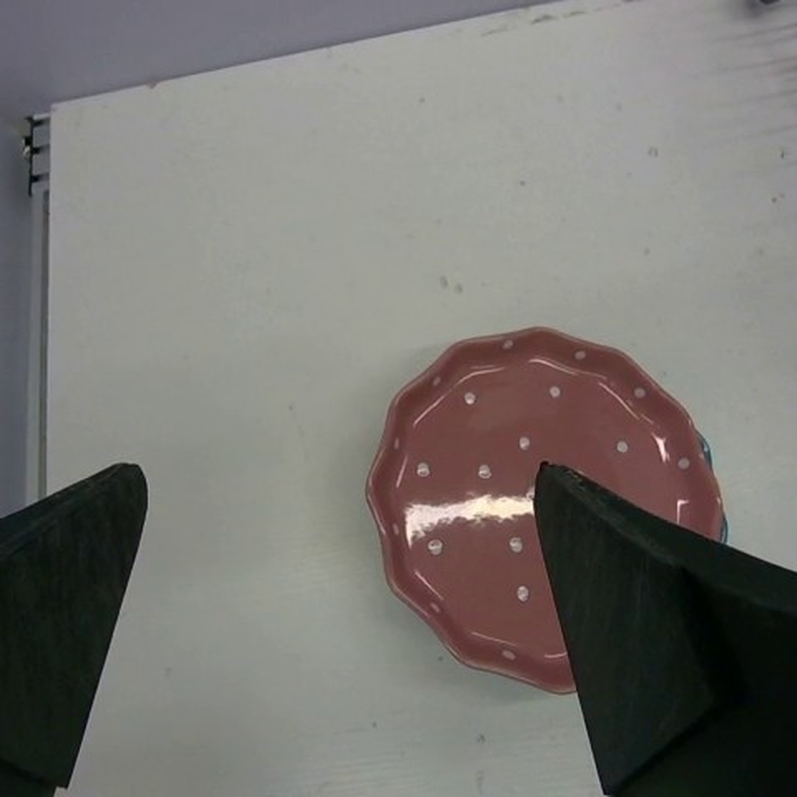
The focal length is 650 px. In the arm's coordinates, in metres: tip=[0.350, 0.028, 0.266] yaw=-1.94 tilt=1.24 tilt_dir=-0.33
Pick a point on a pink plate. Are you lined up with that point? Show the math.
Pink plate: pixel (503, 405)
Where the gripper would land if it went straight down: (394, 568)
Gap right in the picture ~ 0.063 m
Gap up in the picture ~ 0.092 m
Picture right, in the arm's axes = (cos(yaw), sin(yaw)) = (cos(-1.94), sin(-1.94)) = (-0.361, -0.933)
Picture up, in the arm's axes = (-sin(yaw), cos(yaw)) = (0.933, -0.361)
Move = gap right * picture right + gap up * picture up = 0.063 * (-0.361, -0.933) + 0.092 * (0.933, -0.361) = (0.063, -0.092) m
Goal = tip + move = (0.350, 0.028) + (0.063, -0.092) = (0.413, -0.064) m
Length of the move = sqrt(0.063**2 + (-0.092)**2) = 0.112 m
Lined up (within 0.02 m)? 0.112 >= 0.02, so no
